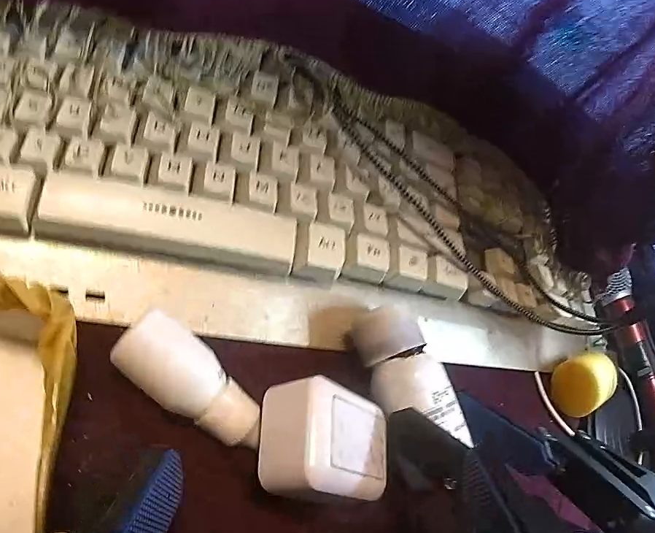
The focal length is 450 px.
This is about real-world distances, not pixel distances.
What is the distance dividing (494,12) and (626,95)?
3.76 inches

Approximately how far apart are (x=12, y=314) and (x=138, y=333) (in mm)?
53

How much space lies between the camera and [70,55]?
15.8cm

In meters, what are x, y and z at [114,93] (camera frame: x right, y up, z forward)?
(-0.089, 0.076, 0.165)

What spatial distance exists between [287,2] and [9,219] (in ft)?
0.479

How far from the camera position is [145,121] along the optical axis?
16.9 cm

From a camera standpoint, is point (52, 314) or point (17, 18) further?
point (17, 18)

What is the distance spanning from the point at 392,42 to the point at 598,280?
7.89 inches

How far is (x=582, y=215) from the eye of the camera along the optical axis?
260mm

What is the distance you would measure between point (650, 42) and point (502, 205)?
14.5cm

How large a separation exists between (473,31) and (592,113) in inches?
3.64

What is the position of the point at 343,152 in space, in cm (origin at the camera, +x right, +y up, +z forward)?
(0.8, 5.7, 21.6)

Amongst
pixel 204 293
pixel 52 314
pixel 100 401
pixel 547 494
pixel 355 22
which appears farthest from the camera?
pixel 547 494

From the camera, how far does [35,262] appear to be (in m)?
0.142

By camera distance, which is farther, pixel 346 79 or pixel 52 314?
pixel 346 79

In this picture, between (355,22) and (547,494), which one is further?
(547,494)

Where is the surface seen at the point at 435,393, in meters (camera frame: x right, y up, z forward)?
(0.044, -0.051, 0.173)

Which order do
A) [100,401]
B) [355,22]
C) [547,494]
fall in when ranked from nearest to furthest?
1. [100,401]
2. [355,22]
3. [547,494]

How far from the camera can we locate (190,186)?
17.4 centimetres

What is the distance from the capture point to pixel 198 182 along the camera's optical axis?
17.4 centimetres

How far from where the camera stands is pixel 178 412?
0.139 m

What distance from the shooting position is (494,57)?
0.210 m

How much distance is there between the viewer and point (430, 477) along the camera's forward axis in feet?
0.469
